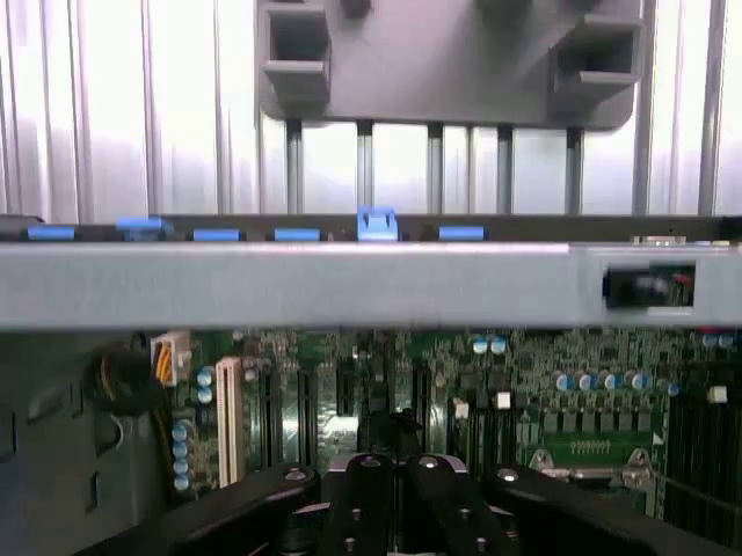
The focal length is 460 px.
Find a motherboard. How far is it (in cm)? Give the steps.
Pixel: (573, 404)
Endpoints: (171, 412), (693, 424)
Size in the image = √((693 - 171)² + (424 - 412)²) = 522 px
Real size ≈ 28.6 cm
Distance = focal length · real size / size in the image = 460 · 28.6 / 522 = 25.2 cm
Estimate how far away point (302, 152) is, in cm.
25.5
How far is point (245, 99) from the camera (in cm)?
25.2
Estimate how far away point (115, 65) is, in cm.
24.7
